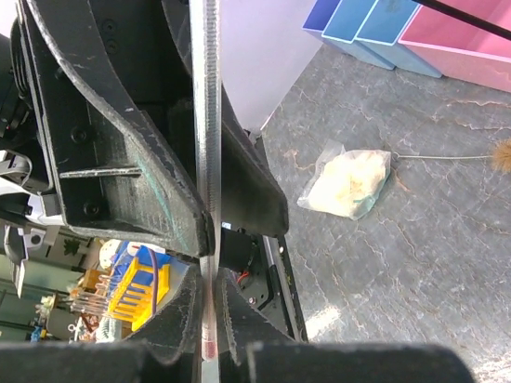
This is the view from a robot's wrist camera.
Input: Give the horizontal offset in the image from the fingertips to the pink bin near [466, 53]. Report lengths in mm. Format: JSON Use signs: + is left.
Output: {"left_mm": -187}
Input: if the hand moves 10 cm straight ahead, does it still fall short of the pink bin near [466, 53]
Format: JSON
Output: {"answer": true}
